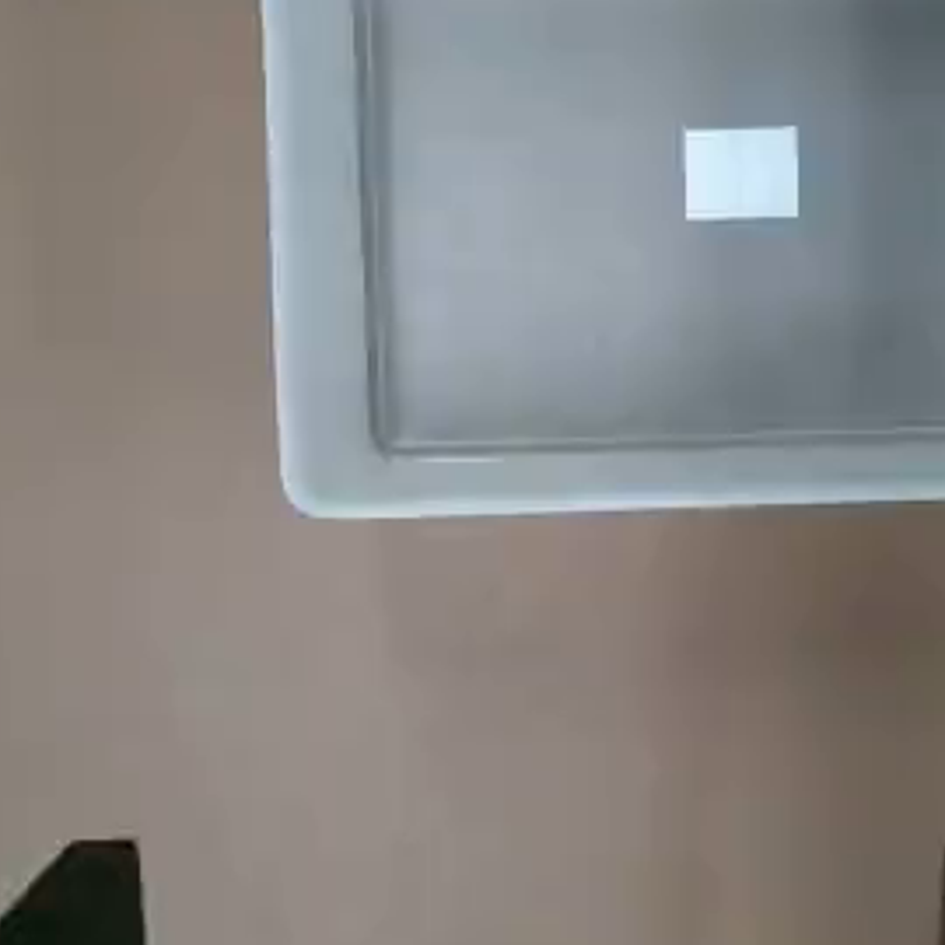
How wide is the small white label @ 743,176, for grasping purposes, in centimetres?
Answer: 4.5 cm
